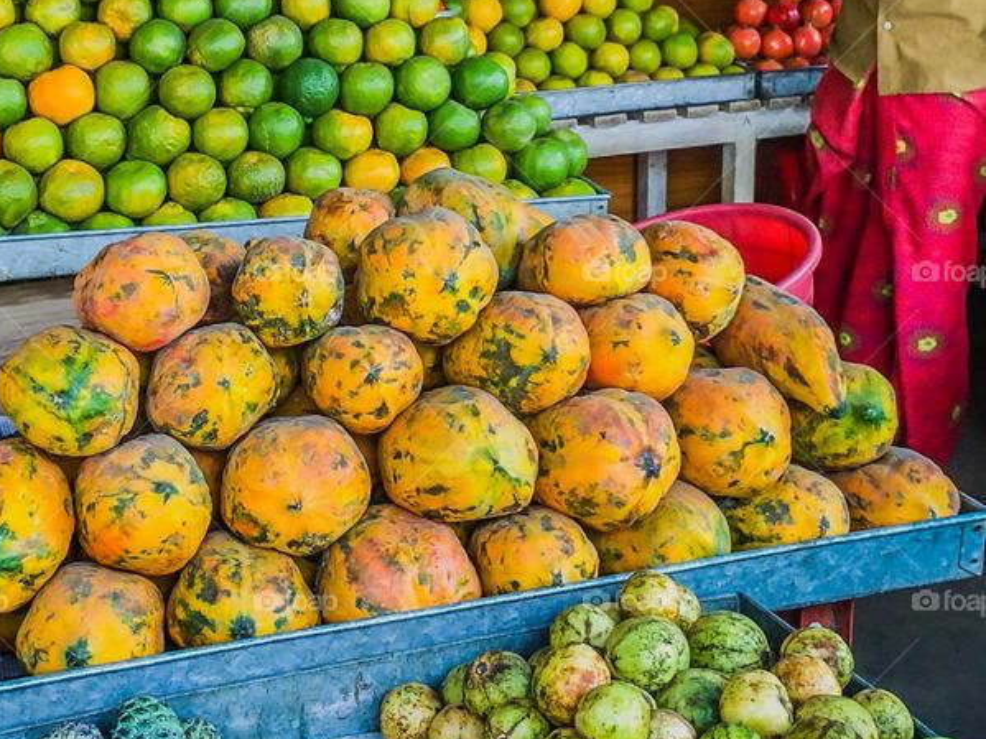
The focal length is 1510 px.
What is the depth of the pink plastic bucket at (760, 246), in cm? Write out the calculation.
Opposite edges: (641, 225), (812, 303)
True size ≈ 39.1 cm
Size in pixels = √((812 - 641)² + (303 - 225)²) = 188 px
Depth = focal length × true size / size in pixels = 1510 × 39.1 / 188 = 314.0 cm
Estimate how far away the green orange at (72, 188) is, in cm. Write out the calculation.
Opposite edges: (71, 158), (71, 227)
True size ≈ 13.4 cm
Size in pixels = 227 - 158 = 69 px
Depth = focal length × true size / size in pixels = 1510 × 13.4 / 69 = 293.2 cm
